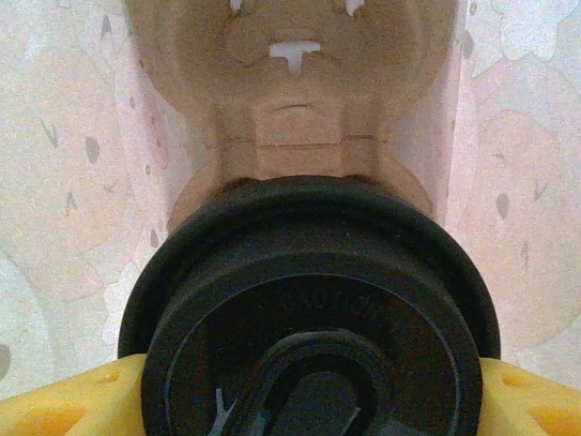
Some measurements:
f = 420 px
Prompt: What's the 3D distance the surface at 460,299 to the takeout coffee at 309,313? I need it in centimeters. A rough figure will do. Number only.
Response: 4

Prompt: What is the direct line distance between the surface at 225,264 and the surface at 524,379? I need it in centimeters. A rough figure will do. Number only.
Response: 6

Prompt: Looking at this photo, what's the depth of the takeout coffee at 309,313? I need it in centimeters. A rough figure will do. Number only.
Response: 8

Prompt: What's the as-the-crow-flies distance from the surface at 392,275 to the surface at 343,236? I need it in centimeters. A rough figure will do. Number only.
Response: 1

Prompt: Find the distance between the surface at 225,264 and the camera. I need it in centimeters. A rough figure will do. Number only.
Response: 8

Prompt: At what distance from the camera does the surface at 503,425 appear? I need it in centimeters. A rough figure will do. Number only.
Response: 7

